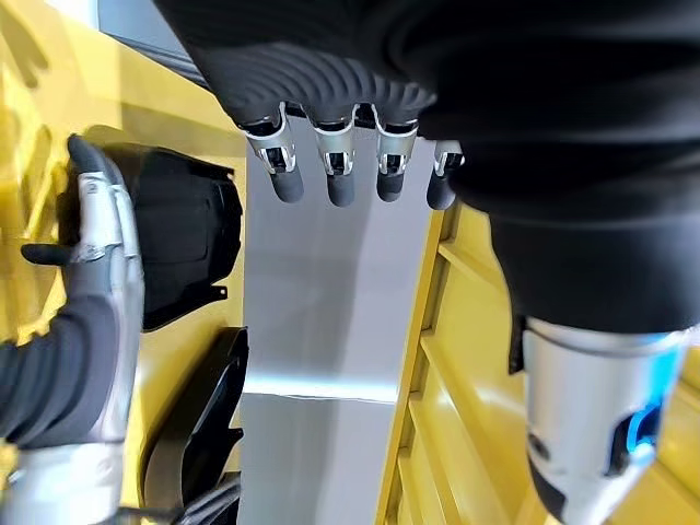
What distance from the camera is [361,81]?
74mm

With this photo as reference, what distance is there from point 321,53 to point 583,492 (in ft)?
0.33

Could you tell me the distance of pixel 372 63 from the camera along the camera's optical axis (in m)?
0.06

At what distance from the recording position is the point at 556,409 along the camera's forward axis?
6.8cm

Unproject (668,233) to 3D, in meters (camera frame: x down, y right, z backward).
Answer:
(-0.007, 0.045, -0.050)

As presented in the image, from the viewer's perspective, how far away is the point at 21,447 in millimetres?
161

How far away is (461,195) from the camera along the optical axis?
2.64 inches

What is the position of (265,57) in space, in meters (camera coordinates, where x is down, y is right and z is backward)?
(-0.045, -0.019, -0.069)

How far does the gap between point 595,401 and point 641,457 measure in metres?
0.01

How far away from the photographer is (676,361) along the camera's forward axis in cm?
5.9

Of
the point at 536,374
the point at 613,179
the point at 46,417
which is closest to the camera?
the point at 613,179

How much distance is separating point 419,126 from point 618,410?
0.07 metres

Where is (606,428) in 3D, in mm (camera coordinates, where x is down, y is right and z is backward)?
(27, 46, -64)

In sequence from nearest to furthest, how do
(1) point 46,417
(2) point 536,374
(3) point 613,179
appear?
(3) point 613,179
(2) point 536,374
(1) point 46,417

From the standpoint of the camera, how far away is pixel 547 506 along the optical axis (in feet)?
0.25

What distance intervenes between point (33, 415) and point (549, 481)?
0.674 ft

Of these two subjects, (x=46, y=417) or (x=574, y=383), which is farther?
(x=46, y=417)

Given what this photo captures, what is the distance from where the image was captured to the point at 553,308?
6.3 cm

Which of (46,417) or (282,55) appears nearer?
(282,55)

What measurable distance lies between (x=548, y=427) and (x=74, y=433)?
0.668ft

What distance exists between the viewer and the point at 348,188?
0.651 feet

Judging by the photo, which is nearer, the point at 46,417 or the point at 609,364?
the point at 609,364

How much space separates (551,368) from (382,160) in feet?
0.45
